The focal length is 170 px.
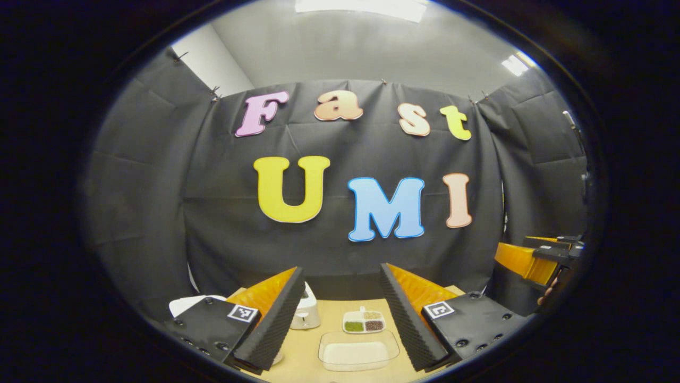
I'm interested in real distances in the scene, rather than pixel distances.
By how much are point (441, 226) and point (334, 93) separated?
100.1 cm

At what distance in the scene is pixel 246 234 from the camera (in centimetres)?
73.2

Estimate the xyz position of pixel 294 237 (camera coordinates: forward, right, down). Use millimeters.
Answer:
(750, -210, 226)

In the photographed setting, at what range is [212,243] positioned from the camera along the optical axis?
2.320ft

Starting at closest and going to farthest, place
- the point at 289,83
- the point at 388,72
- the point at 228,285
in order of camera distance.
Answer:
the point at 228,285 < the point at 289,83 < the point at 388,72

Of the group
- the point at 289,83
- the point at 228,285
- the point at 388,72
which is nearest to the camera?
the point at 228,285

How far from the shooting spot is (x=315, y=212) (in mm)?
757

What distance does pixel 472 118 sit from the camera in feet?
2.392

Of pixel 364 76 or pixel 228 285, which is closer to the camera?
pixel 228 285

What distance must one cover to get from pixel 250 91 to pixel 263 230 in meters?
1.027

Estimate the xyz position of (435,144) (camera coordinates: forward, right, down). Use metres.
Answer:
(0.769, 0.518, -0.303)

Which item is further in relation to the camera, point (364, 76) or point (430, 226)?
point (364, 76)

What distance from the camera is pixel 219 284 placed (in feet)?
2.264

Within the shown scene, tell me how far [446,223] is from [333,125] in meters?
0.809

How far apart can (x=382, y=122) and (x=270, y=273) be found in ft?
3.430

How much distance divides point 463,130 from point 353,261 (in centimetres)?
105.3

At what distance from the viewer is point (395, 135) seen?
2.572ft

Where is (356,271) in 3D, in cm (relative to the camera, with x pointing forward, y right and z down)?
(74.2, 8.1, 41.8)

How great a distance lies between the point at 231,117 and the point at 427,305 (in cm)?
120.4

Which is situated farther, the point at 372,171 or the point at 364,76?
the point at 364,76

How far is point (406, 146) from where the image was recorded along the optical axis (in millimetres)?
779

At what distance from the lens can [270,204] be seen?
2.460 ft

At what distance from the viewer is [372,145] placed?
784 mm
